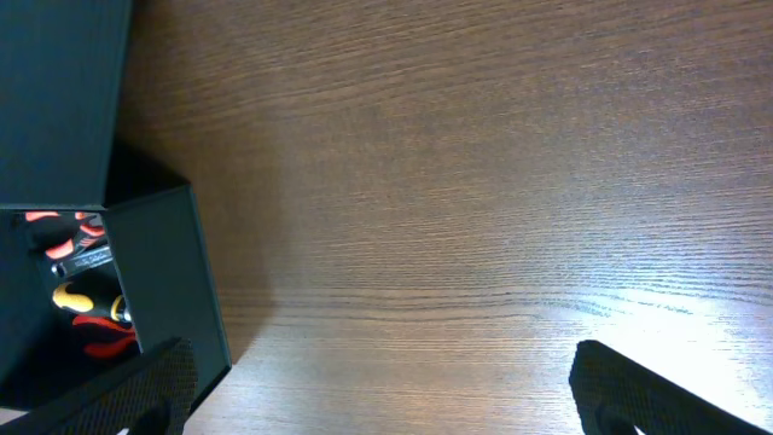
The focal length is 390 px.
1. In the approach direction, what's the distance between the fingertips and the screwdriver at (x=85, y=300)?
0.209 metres
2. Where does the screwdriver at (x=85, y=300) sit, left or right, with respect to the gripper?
Left
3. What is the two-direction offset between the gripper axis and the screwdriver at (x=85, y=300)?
Left: 0.266 metres, down: 0.140 metres
